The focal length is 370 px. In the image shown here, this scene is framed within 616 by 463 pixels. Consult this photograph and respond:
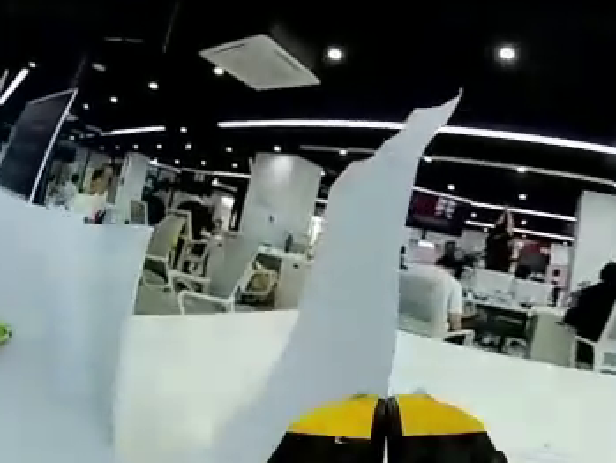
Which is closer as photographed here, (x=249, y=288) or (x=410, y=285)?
(x=410, y=285)

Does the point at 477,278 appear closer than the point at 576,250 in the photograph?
Yes

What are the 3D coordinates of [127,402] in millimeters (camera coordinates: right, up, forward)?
(-209, -184, 348)

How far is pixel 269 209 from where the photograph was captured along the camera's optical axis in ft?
17.968

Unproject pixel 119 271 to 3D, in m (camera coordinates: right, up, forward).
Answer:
(-0.157, -0.032, 0.276)

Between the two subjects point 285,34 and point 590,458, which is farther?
point 285,34

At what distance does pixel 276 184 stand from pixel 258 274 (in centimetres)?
208.8

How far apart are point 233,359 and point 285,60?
3.113m

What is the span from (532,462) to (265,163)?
5.489m

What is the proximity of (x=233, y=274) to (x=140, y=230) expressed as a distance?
1871mm

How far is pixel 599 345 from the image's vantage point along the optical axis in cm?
176.7

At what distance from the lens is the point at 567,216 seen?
4.682 metres

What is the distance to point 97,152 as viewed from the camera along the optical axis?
5.388 m

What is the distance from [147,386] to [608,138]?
4678mm

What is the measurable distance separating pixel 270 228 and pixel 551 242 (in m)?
4.349

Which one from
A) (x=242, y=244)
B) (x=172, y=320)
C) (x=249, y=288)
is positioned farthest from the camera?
(x=249, y=288)

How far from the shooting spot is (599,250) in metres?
4.296

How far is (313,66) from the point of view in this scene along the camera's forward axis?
335.4cm

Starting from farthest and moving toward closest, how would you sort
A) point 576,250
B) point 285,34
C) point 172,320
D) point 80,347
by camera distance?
point 576,250, point 285,34, point 172,320, point 80,347

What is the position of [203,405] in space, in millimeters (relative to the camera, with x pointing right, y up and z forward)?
(-132, -202, 396)

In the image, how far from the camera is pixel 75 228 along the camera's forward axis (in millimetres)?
288

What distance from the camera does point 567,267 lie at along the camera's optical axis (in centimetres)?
462.4

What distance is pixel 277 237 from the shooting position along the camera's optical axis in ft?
17.966
